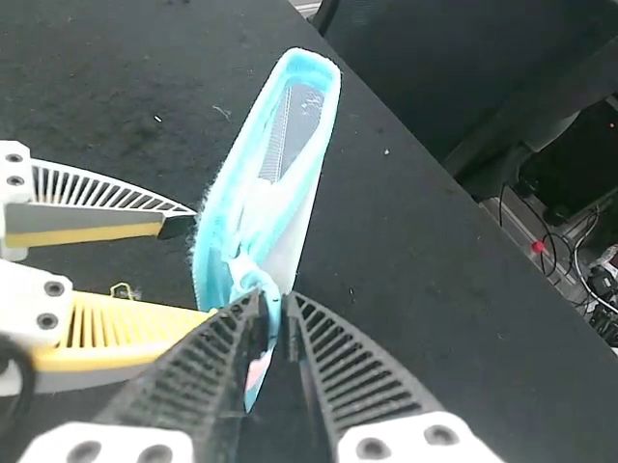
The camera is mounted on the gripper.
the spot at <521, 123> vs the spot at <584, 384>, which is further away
The spot at <521, 123>
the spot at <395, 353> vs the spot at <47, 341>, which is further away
The spot at <395, 353>
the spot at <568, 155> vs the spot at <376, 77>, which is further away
The spot at <568, 155>
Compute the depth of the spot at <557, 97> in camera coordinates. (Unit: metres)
0.595 metres
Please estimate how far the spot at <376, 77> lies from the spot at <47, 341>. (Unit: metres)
0.668 metres
